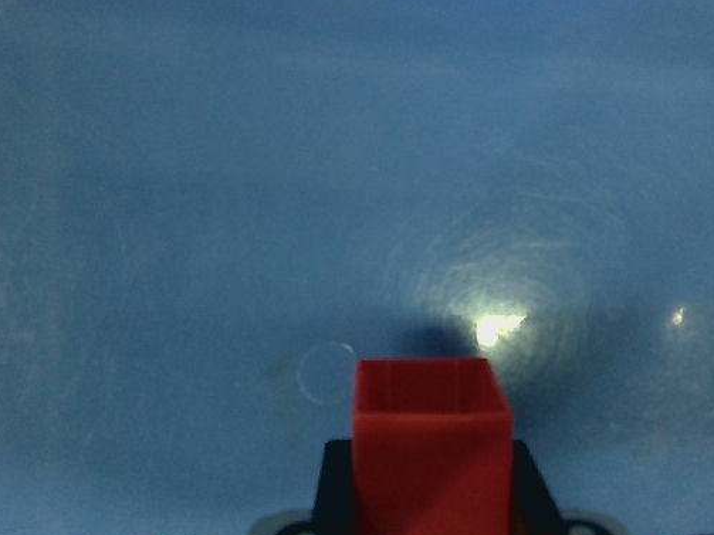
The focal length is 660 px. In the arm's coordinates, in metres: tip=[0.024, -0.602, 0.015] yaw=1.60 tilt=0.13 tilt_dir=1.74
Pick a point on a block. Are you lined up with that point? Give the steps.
Block: pixel (430, 457)
Spot straight below the gripper: (431, 475)
Gap right in the image ≈ -0.006 m
Gap up in the image ≈ 0.016 m
Image right, in the arm's axes = (cos(yaw), sin(yaw)) = (cos(1.60), sin(1.60)) = (-0.029, 1.000)
Image up, in the arm's axes = (-sin(yaw), cos(yaw)) = (-1.000, -0.029)
Move = gap right × image right + gap up × image up = -0.006 × (-0.029, 1.000) + 0.016 × (-1.000, -0.029) = (-0.016, -0.006) m
New position = tip + move = (0.024, -0.602) + (-0.016, -0.006) = (0.008, -0.608) m
Length of the move = √((-0.016)² + (-0.006)²) = 0.017 m
Lined up (within 0.02 m)? 0.017 < 0.02, so yes
